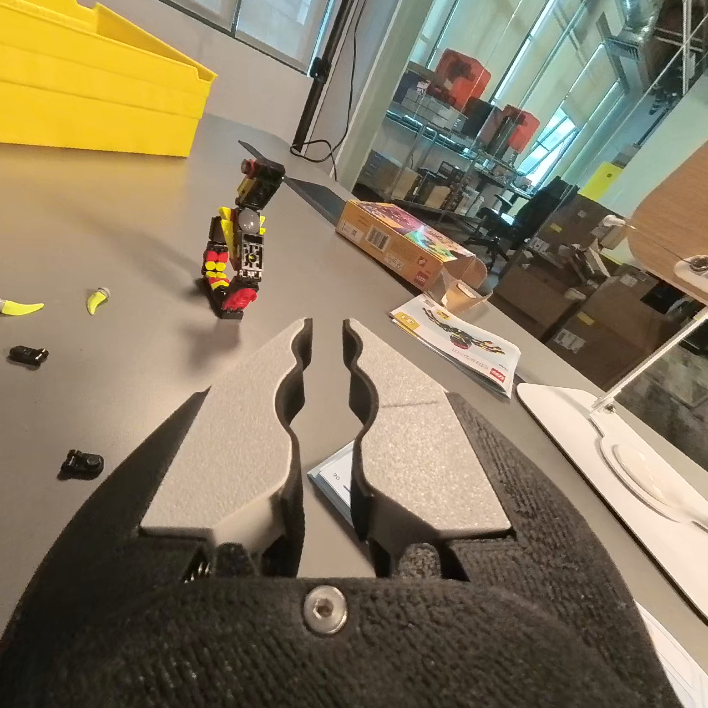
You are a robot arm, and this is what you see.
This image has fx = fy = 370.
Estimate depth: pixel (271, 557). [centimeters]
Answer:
15.4 centimeters
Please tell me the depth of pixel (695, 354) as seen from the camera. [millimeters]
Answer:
5257 millimeters
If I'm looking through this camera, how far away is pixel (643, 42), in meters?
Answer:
4.511 meters
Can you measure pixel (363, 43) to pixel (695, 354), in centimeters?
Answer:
561.2 centimeters
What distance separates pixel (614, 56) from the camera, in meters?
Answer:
5.192 meters
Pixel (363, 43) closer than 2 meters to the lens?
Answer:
No
